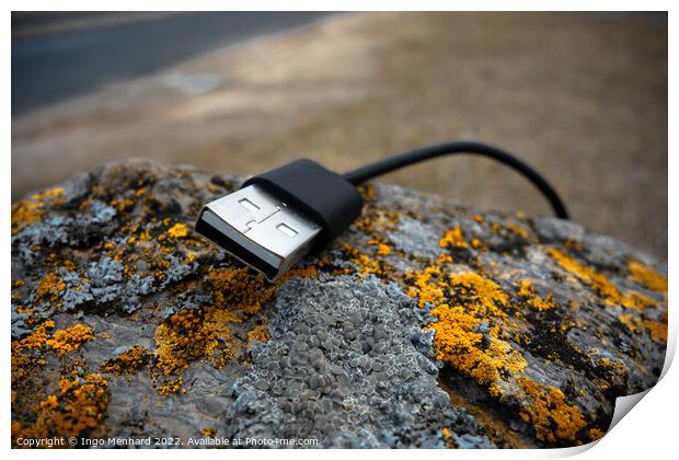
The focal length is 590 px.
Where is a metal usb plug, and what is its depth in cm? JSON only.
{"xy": [257, 230], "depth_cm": 6.2}
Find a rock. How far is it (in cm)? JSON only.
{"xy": [319, 326], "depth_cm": 6.2}
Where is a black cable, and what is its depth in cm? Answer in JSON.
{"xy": [455, 150], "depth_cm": 9.0}
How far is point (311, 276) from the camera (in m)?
0.068
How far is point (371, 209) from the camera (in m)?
0.082
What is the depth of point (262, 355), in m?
0.060
